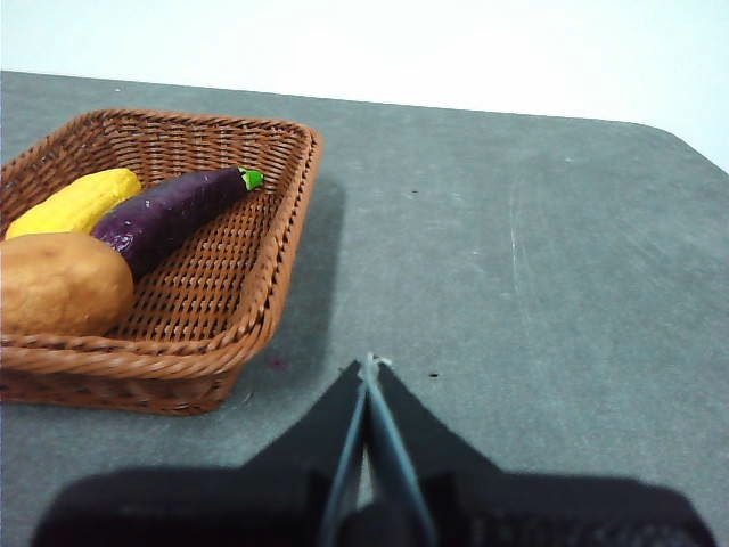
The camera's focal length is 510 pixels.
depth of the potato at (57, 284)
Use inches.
9.4 inches
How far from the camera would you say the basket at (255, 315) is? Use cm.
22.8 centimeters
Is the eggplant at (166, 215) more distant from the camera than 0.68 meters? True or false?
false
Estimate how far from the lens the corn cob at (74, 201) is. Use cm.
31.9 centimeters
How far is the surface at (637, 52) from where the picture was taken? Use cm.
66.4 centimeters
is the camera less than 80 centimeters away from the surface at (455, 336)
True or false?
true
